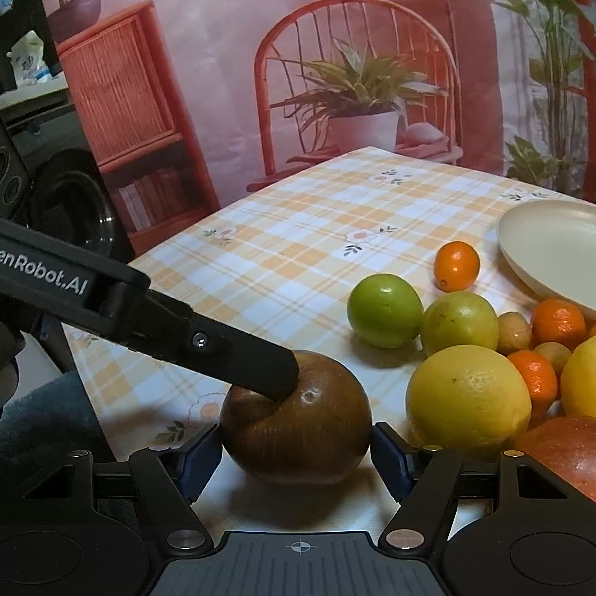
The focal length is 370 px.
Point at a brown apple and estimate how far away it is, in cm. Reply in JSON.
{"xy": [312, 439], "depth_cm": 11.8}
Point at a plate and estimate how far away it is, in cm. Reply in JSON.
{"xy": [582, 254], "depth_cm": 25.1}
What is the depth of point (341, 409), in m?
0.122
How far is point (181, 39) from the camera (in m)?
0.464
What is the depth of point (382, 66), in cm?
53.7
